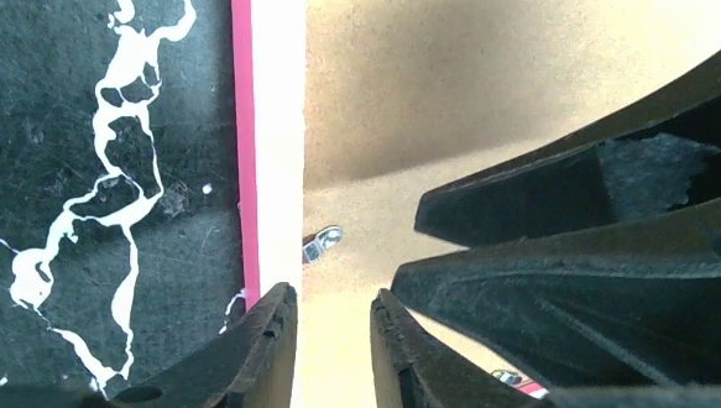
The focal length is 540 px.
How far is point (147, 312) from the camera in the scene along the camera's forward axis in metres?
0.177

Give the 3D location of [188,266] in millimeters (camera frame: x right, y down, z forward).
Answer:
(-58, 21, 177)

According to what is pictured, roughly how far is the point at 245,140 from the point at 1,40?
0.065 metres

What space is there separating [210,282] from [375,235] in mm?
60

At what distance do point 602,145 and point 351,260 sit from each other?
9.4 cm

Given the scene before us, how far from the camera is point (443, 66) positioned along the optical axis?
17.5 cm

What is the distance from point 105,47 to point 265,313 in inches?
3.20

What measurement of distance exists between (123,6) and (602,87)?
173 mm

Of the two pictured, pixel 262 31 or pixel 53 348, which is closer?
pixel 262 31

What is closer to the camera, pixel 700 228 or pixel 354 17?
pixel 700 228

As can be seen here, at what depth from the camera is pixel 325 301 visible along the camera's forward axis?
0.644ft

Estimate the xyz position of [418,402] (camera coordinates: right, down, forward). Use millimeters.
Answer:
(8, 27, 71)

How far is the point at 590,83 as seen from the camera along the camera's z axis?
0.210 m

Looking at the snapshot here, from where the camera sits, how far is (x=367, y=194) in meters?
0.184

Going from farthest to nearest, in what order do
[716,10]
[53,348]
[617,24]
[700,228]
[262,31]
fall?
1. [716,10]
2. [617,24]
3. [53,348]
4. [262,31]
5. [700,228]

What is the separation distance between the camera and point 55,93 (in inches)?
5.36

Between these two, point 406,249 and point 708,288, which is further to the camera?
point 406,249

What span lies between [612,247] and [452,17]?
0.309 feet

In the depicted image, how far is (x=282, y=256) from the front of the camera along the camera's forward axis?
173mm

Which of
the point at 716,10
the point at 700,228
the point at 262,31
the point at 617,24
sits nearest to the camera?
the point at 700,228

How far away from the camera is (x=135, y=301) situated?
0.173 m

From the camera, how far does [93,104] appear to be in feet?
0.465

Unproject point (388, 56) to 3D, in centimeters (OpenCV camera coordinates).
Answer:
(0.8, -4.4, 16.4)
